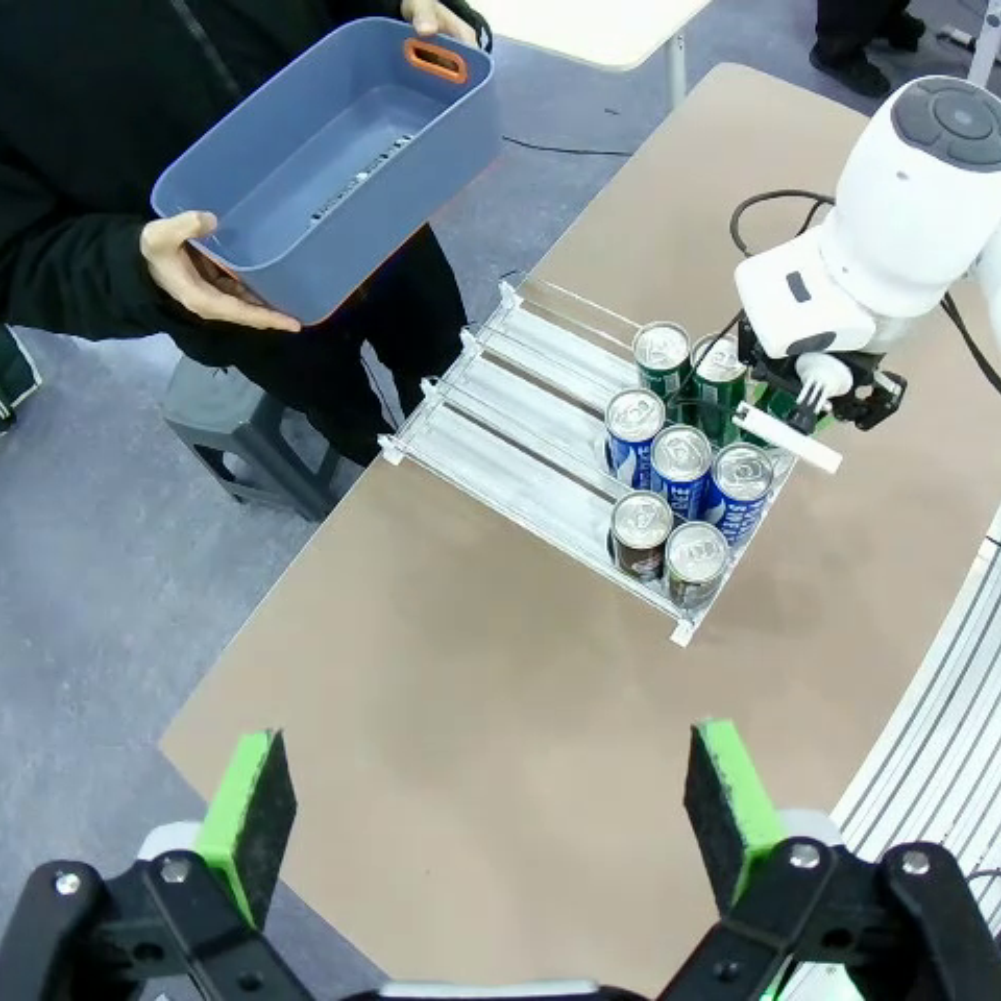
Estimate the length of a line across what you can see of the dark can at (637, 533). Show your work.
Real size ~ 4.7 cm
Edge pixels: (611, 528), (666, 540)
Apparent size = sqrt((666 - 611)**2 + (540 - 528)**2) = 56 px
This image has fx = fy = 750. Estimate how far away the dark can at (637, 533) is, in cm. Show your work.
Distance from the camera = focal length * real size / apparent size = 750 * 4.7 / 56 = 62.9 cm
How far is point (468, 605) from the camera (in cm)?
74.6
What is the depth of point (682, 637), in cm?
69.1
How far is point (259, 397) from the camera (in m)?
1.472
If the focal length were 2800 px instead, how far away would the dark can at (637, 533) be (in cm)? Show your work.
Distance from the camera = focal length * real size / apparent size = 2800 * 4.7 / 56 = 235.0 cm
